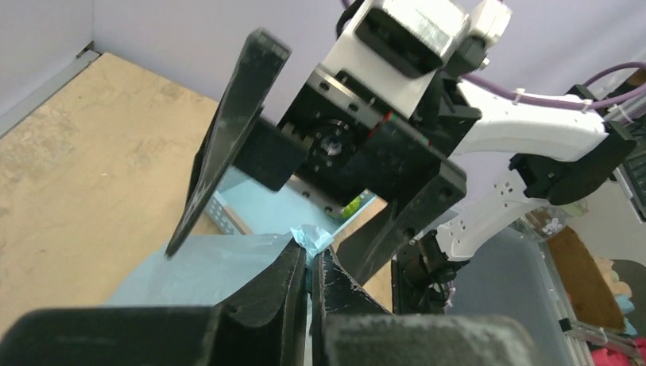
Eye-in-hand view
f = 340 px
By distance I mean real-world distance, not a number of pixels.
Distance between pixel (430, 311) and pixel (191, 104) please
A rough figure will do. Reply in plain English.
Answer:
roughly 26 inches
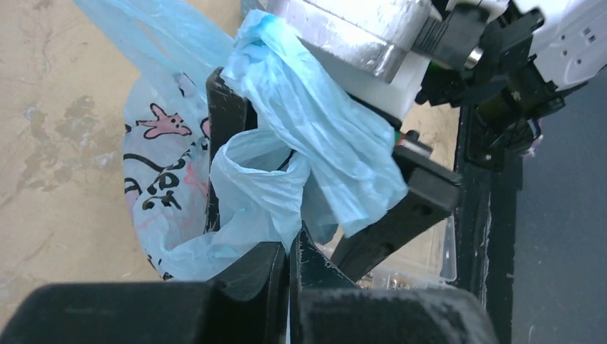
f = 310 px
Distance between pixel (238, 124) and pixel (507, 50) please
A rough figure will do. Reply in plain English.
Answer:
roughly 7 inches
